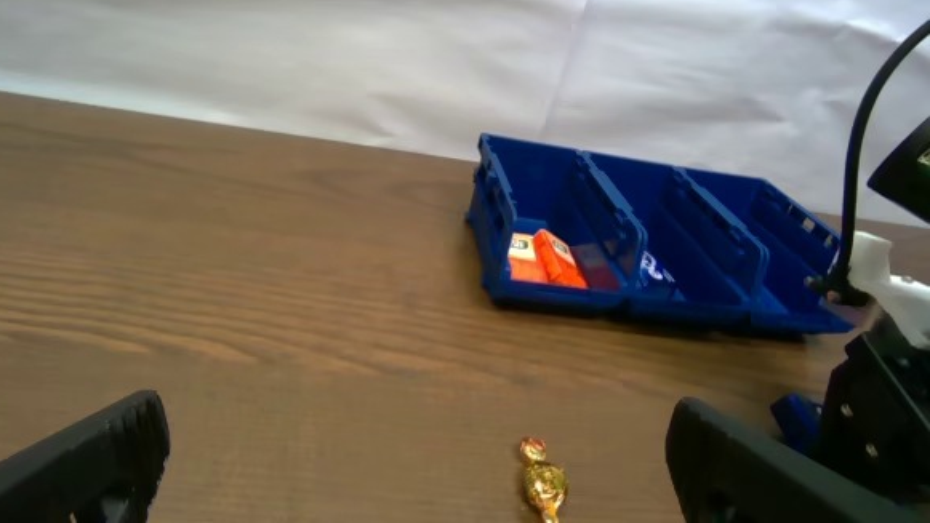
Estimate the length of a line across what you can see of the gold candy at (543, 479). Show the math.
Physical size ≈ 2.2 cm
Edges: (524, 482), (566, 476)
Size in the image = sqrt((566 - 524)^2 + (482 - 476)^2) = 42 px
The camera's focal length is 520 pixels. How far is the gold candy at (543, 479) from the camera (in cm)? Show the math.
Depth = focal length * physical size / size in the image = 520 * 2.2 / 42 = 27.2 cm
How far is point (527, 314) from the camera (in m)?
0.40
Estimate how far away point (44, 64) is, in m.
0.55
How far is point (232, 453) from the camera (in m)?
0.27
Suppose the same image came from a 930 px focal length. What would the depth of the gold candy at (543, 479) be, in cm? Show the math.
Depth = focal length * physical size / size in the image = 930 * 2.2 / 42 = 48.7 cm
